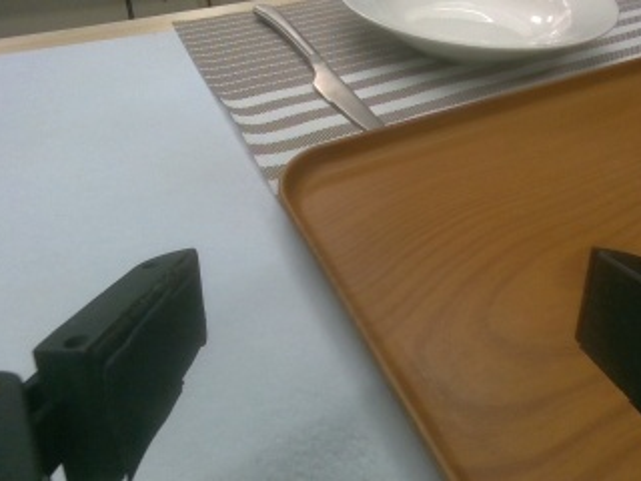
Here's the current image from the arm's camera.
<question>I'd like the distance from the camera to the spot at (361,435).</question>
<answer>Close to 0.146 m.</answer>
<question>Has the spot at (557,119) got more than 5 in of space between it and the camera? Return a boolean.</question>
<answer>True</answer>
